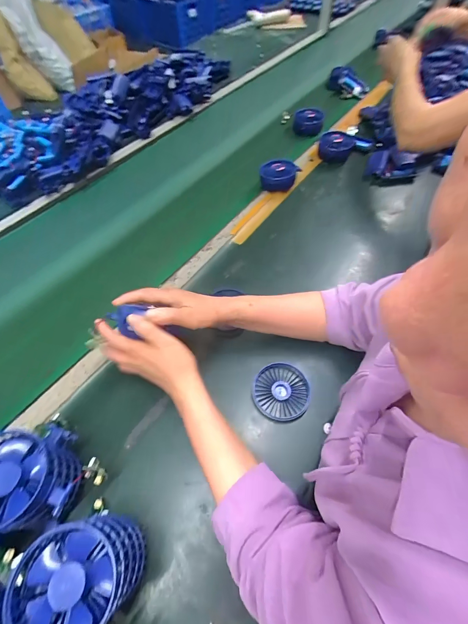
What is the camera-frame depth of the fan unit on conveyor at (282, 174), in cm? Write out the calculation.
Edge pixels: (259, 170), (300, 170)
Physical span across the line of sight ≈ 10.0 cm
Span in pixels = 300 − 259 = 41 px
Focal length ≈ 300 px
Distance from the camera = focal length × physical span ÷ span in pixels = 300 × 10.0 ÷ 41 = 73.2 cm
